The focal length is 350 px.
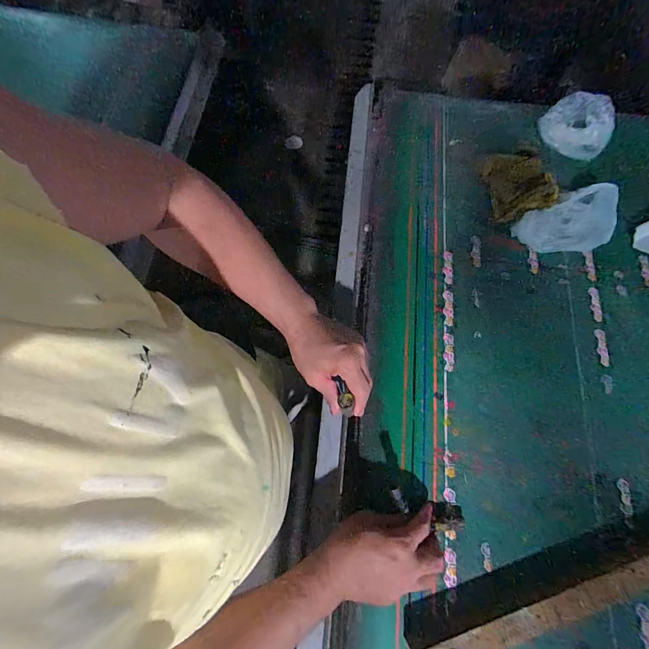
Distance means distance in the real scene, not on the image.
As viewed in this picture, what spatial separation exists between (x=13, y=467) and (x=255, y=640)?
0.320m

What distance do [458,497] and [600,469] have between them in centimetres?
21.8

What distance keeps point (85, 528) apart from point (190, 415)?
0.090 metres

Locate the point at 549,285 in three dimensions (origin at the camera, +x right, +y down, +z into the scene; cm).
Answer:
(38.9, -6.7, 60.1)

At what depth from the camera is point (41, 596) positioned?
17.3 centimetres

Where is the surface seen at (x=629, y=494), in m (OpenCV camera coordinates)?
(0.435, 0.243, 0.495)

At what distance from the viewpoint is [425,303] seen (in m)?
0.585

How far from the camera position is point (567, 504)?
0.495m

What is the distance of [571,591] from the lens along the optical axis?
427 millimetres

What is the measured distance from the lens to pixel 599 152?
0.667 m

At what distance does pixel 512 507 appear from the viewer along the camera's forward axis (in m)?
0.490

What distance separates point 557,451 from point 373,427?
10.78 inches

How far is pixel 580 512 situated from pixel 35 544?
2.026 ft

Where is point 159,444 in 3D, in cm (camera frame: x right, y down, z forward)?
(-11.2, 8.2, 23.7)

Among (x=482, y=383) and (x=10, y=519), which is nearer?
(x=10, y=519)

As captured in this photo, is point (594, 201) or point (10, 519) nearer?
point (10, 519)

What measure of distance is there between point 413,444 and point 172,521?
356 millimetres

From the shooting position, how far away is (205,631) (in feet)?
1.156

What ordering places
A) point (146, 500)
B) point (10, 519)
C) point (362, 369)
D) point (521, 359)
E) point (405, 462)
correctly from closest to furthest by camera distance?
point (10, 519) < point (146, 500) < point (362, 369) < point (405, 462) < point (521, 359)

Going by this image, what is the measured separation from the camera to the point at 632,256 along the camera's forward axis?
0.620m

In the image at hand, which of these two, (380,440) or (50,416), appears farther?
(380,440)

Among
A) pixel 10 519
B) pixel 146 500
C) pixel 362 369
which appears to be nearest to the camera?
pixel 10 519

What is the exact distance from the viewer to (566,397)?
0.541m
